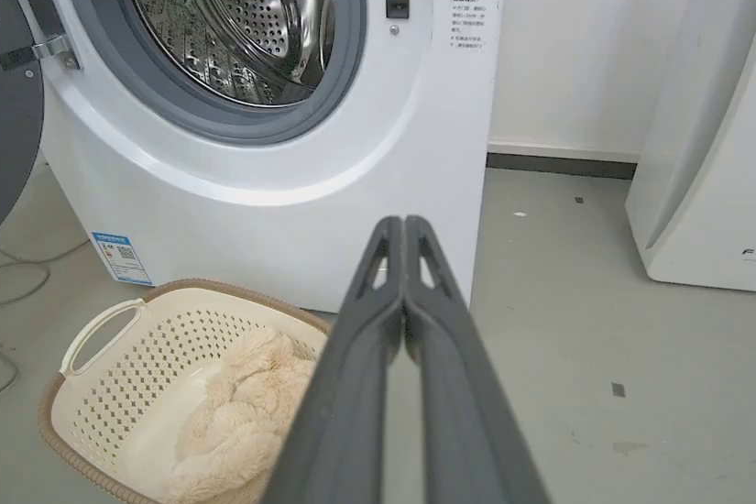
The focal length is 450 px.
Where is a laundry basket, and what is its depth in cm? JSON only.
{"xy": [122, 397], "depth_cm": 55.7}
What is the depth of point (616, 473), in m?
0.531
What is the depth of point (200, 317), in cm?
62.0
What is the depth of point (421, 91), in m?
0.456
